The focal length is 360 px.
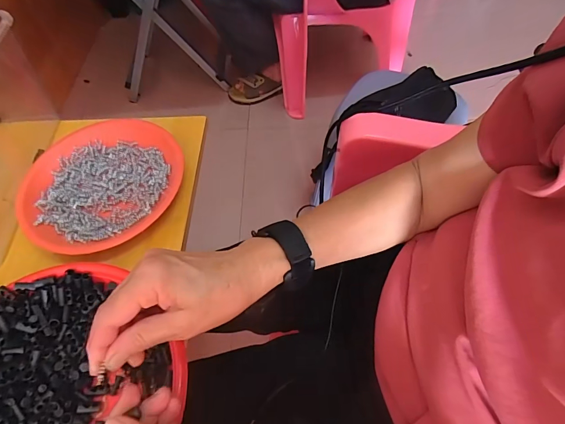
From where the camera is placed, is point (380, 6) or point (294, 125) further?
point (294, 125)

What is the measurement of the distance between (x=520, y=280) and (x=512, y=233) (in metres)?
0.032

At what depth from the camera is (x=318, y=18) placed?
0.970m

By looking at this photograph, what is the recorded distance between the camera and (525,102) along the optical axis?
0.232m

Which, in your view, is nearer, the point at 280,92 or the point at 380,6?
the point at 380,6

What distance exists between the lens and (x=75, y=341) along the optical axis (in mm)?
339

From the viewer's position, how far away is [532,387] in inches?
8.74

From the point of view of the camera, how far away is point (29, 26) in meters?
1.303

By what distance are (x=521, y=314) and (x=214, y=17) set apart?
992 millimetres

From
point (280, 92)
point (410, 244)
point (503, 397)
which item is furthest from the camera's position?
point (280, 92)

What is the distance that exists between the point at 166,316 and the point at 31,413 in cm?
16.5

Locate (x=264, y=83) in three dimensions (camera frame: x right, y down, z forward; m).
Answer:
(-0.061, -0.445, 1.232)

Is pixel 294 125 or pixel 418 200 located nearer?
pixel 418 200

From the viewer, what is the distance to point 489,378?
0.770 feet

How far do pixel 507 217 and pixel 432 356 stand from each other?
13.2cm

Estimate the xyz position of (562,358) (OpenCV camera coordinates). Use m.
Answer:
(0.162, 0.085, 0.204)

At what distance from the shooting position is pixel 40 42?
4.608ft

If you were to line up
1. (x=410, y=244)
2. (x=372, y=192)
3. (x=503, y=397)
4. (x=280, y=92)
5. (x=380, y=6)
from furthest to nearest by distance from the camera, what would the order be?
1. (x=280, y=92)
2. (x=380, y=6)
3. (x=410, y=244)
4. (x=372, y=192)
5. (x=503, y=397)

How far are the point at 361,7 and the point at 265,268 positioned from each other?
941 mm

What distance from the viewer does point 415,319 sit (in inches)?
12.58

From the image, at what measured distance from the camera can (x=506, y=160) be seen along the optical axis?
0.876ft

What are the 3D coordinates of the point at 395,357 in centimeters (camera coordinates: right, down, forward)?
(10.7, 13.8, 33.6)

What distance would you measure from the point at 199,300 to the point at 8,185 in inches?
14.78
